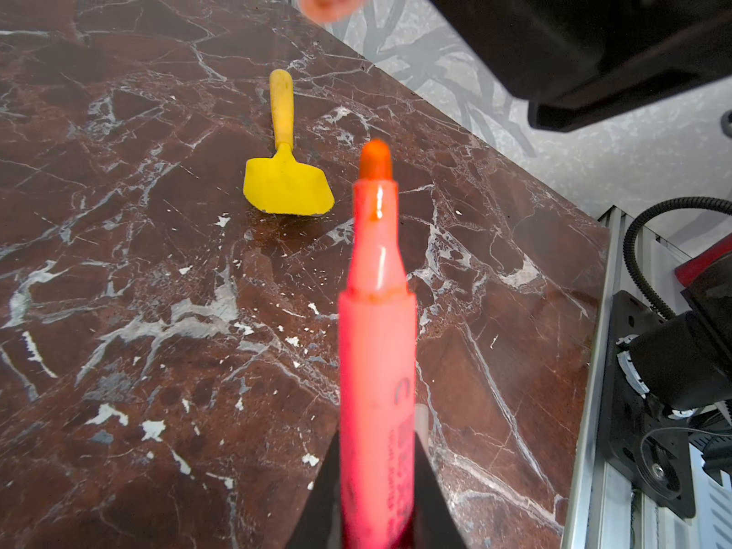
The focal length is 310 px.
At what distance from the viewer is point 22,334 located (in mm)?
171

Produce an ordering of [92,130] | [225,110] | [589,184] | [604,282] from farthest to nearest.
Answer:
[589,184] > [604,282] > [225,110] > [92,130]

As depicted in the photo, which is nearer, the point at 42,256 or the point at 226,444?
the point at 226,444

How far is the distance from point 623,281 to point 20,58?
2.153 ft

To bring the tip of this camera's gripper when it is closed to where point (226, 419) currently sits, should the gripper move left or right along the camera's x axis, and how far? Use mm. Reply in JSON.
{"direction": "left", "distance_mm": 80}

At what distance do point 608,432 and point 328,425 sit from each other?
211 mm

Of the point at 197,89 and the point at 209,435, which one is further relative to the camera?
the point at 197,89

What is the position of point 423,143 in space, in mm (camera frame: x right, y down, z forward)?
(80, -167, 416)

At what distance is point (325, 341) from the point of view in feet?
0.707

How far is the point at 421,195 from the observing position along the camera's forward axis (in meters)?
0.347

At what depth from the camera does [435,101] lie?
0.568m

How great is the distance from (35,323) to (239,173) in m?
0.169

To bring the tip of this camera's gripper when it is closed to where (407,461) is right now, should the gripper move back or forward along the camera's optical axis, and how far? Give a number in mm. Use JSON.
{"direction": "back", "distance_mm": 38}

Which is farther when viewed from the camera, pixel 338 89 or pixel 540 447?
pixel 338 89

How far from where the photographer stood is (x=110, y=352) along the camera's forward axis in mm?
176

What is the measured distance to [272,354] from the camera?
200 mm

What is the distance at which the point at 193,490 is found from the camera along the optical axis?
6.02 inches

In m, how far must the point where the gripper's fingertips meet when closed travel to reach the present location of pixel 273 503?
0.099

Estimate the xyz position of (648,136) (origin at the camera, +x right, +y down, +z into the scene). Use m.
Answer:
(0.407, -0.186, 0.424)

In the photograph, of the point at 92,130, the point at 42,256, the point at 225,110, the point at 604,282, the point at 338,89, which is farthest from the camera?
the point at 338,89

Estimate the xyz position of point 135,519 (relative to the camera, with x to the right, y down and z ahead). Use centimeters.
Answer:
(-10.2, 10.2, 14.2)

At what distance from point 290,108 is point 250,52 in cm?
16.6

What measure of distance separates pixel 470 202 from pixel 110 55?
1.354 feet

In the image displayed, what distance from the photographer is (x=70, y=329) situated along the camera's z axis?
0.178m

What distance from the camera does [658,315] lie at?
328mm

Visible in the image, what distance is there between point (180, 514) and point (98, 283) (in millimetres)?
135

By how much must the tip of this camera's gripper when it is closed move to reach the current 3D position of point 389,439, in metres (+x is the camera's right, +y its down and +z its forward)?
(0.001, -0.023, -0.040)
